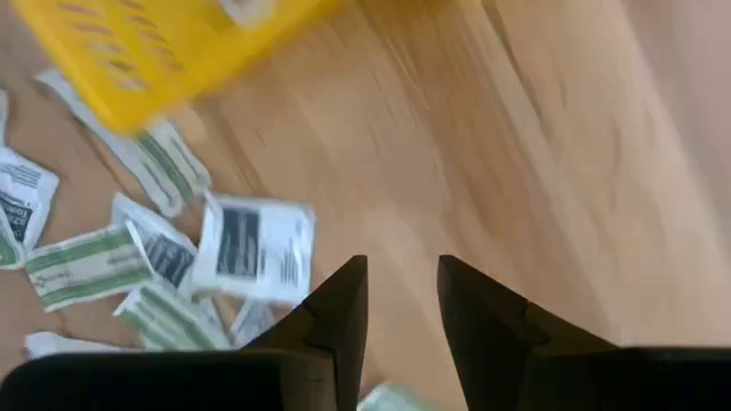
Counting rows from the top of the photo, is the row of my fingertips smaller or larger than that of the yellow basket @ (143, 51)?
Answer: The row number is larger for the fingertips.
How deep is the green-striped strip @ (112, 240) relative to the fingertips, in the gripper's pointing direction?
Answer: I'd say 7.4 cm.
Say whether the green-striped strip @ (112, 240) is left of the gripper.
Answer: Yep.
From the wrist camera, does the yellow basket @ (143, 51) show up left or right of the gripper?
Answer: Hmm, left.
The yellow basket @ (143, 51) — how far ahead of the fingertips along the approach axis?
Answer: Approximately 5.8 cm.
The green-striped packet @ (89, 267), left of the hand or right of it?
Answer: Pretty sure it's left.
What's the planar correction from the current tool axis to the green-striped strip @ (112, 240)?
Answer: In the gripper's frame, pointing the fingers straight at the green-striped strip @ (112, 240) calls for a shift of 14.4 cm to the left and 2.7 cm down.
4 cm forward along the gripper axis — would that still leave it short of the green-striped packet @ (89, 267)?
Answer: Yep.
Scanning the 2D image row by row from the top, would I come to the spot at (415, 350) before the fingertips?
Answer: Nope.
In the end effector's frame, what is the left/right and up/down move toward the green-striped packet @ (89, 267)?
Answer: Move 16.0 cm to the left and 4.2 cm down.
